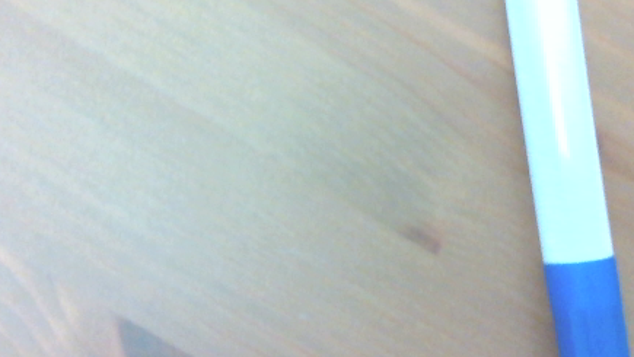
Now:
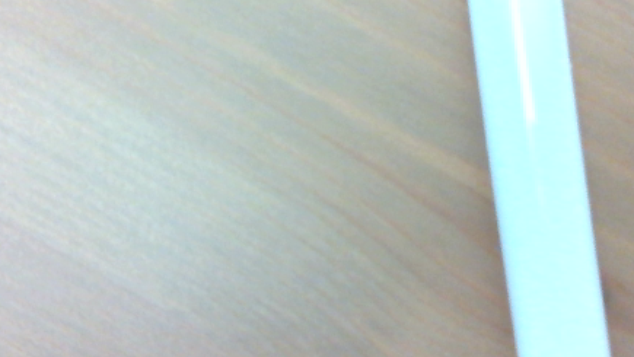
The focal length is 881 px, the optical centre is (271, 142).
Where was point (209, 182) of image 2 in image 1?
[296, 56]
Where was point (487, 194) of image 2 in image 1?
[508, 67]
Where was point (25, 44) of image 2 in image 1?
out of view
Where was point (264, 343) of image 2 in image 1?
[339, 178]
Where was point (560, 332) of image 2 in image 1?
[565, 159]
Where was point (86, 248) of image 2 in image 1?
[205, 104]
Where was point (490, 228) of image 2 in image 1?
[510, 92]
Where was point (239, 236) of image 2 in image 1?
[320, 97]
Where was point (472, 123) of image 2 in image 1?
[497, 12]
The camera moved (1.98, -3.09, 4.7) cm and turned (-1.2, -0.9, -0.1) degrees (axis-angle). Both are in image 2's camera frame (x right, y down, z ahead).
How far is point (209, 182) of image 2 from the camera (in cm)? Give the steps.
Same point in image 1: (296, 56)
Lens distortion: small
With the camera's turn undone = (296, 56) rotated by (1.2, 0.9, 0.1) degrees = (310, 37)
Shift in y = 37 - 182 = -145 px
Pixels from centre = 37 - 142 = -105 px
Depth = (focal length * move down - pixels from centre * move ahead) / shift = (881 * (-3.09) - (-105) * 4.7) / (-145) = (-2722.29 - (-493.5)) / (-145) = -2228.79 / (-145) = 15.4 cm
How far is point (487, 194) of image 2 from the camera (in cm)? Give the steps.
Same point in image 1: (508, 67)
Lens distortion: small
With the camera's turn undone = (508, 67) rotated by (1.2, 0.9, 0.1) degrees = (524, 48)
Shift in y = 48 - 194 = -146 px
Pixels from centre = 48 - 142 = -94 px
Depth = (focal length * move down - pixels from centre * move ahead) / shift = (881 * (-3.09) - (-94) * 4.7) / (-146) = (-2722.29 - (-441.8)) / (-146) = -2280.49 / (-146) = 15.6 cm
